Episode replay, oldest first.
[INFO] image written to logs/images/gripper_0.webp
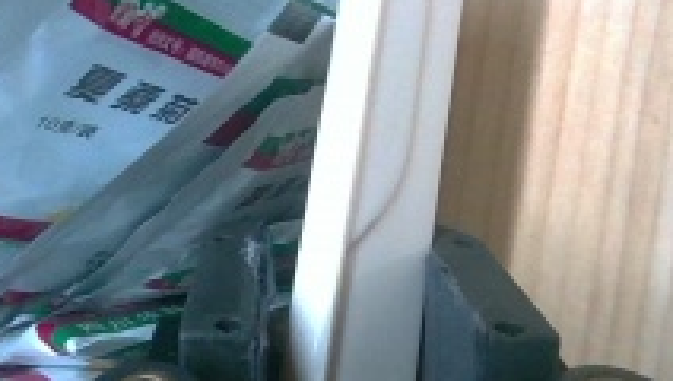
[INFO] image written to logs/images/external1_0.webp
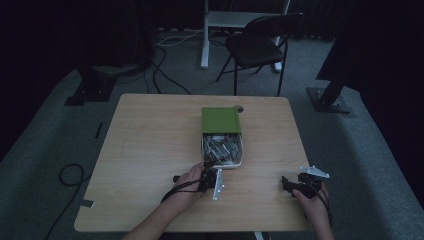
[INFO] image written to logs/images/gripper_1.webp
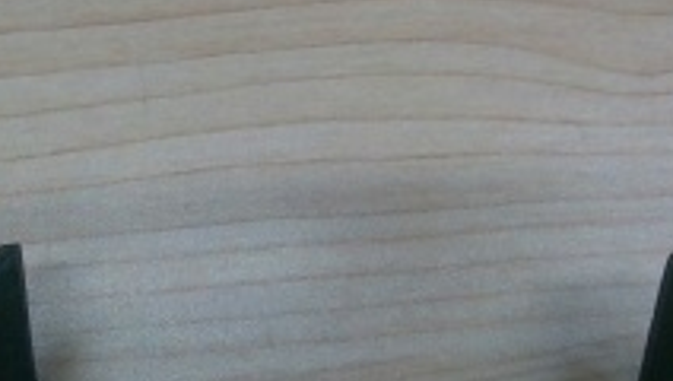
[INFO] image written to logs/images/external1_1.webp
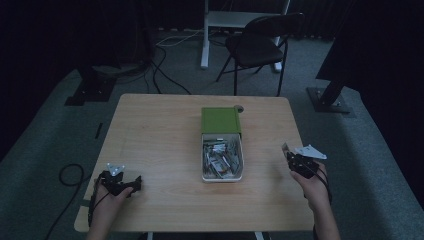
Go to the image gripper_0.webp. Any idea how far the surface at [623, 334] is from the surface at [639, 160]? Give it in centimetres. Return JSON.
{"result_cm": 2.9}
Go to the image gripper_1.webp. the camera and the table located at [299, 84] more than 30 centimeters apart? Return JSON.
{"result": false}
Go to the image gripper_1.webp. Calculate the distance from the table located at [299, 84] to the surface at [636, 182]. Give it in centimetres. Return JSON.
{"result_cm": 5.9}
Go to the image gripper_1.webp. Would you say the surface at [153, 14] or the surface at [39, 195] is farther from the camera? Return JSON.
{"result": "surface at [153, 14]"}
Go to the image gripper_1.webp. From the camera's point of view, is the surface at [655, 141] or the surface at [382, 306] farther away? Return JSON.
{"result": "surface at [655, 141]"}
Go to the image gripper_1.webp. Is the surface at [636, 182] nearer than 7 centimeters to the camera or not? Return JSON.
{"result": false}
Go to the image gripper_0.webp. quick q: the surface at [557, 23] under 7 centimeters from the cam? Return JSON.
{"result": false}
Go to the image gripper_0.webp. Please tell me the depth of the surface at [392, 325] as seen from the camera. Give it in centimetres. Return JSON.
{"result_cm": 8.8}
